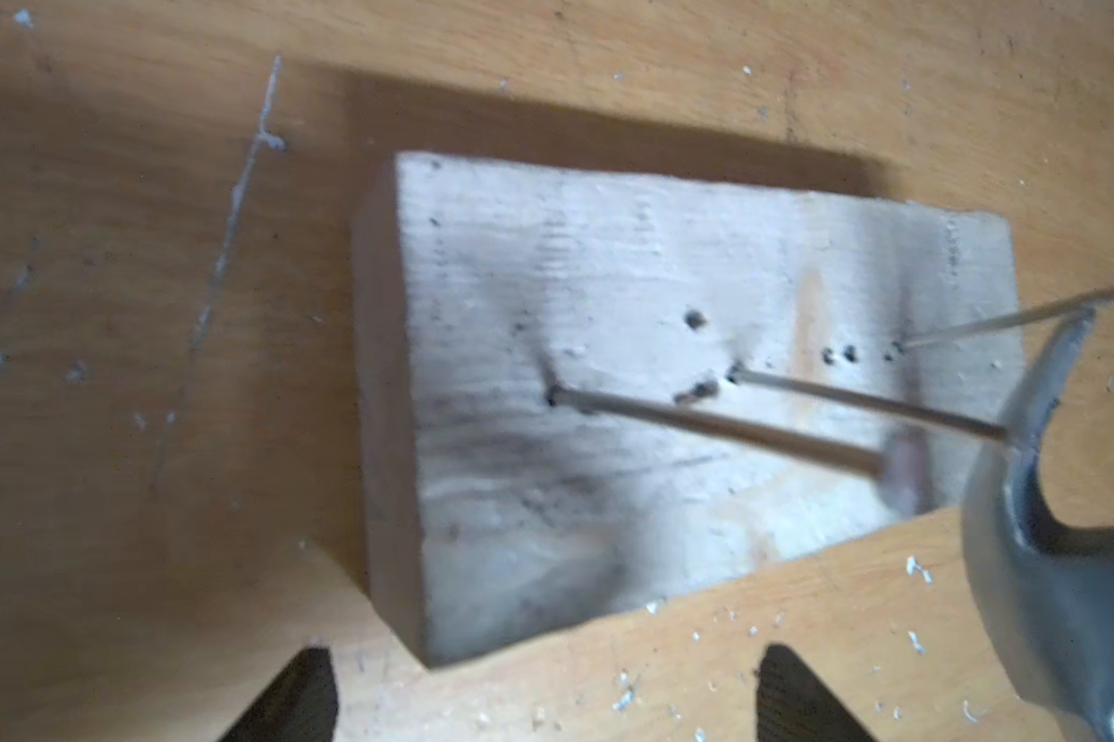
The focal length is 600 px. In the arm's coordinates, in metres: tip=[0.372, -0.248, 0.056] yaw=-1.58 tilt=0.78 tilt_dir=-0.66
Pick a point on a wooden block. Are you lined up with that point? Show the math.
Wooden block: pixel (543, 516)
Going straight down, the gripper lands at: (518, 664)
Gap right in the picture ≈ 0.005 m
Gap up in the picture ≈ 0.022 m
Picture right, in the arm's axes = (cos(yaw), sin(yaw)) = (cos(-1.58), sin(-1.58)) = (-0.009, -1.000)
Picture up, in the arm's axes = (-sin(yaw), cos(yaw)) = (1.000, -0.009)
Move = gap right × picture right + gap up × picture up = 0.005 × (-0.009, -1.000) + 0.022 × (1.000, -0.009) = (0.022, -0.005) m
New position = tip + move = (0.372, -0.248) + (0.022, -0.005) = (0.394, -0.253) m
Distance to move = √(0.022² + (-0.005)²) = 0.023 m
Lined up (within 0.02 m)? 0.023 ≥ 0.02, so no
